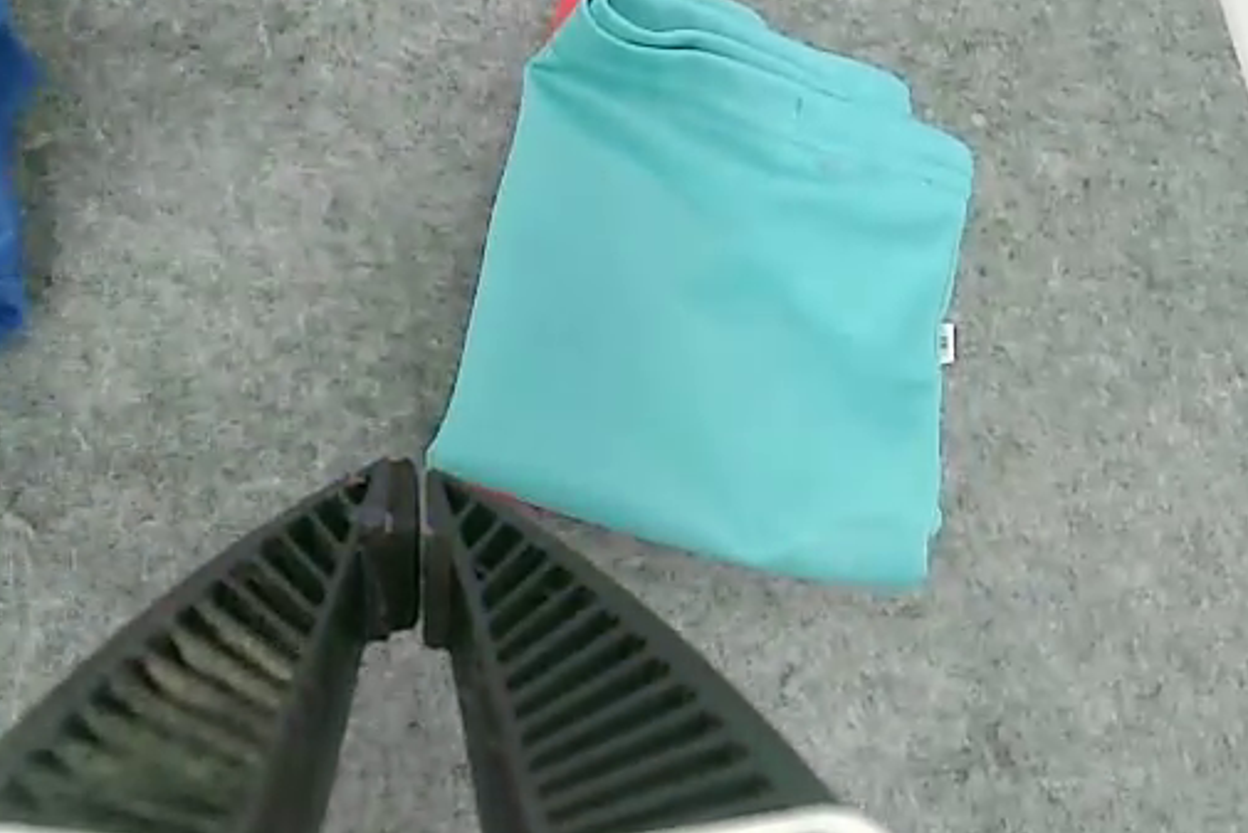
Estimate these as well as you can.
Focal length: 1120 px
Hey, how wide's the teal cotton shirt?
5.3 inches.
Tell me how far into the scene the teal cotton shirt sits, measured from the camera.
12.5 inches.
